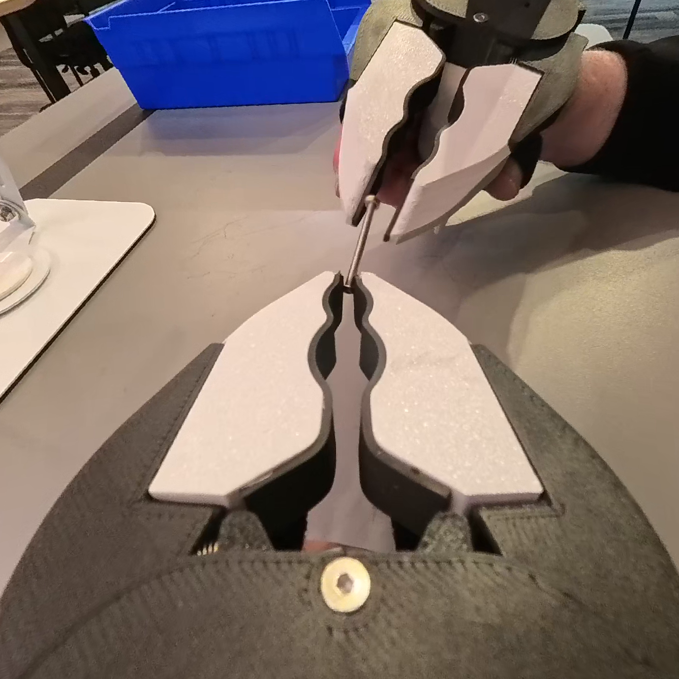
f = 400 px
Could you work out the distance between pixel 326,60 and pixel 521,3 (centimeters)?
30.8 cm.
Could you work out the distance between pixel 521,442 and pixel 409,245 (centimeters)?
22.6 cm.
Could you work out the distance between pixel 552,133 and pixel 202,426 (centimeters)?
28.1 cm.
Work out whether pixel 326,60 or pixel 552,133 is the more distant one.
Pixel 326,60.
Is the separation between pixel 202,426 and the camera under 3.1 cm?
No.
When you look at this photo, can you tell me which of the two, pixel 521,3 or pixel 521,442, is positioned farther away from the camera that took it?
Pixel 521,3.
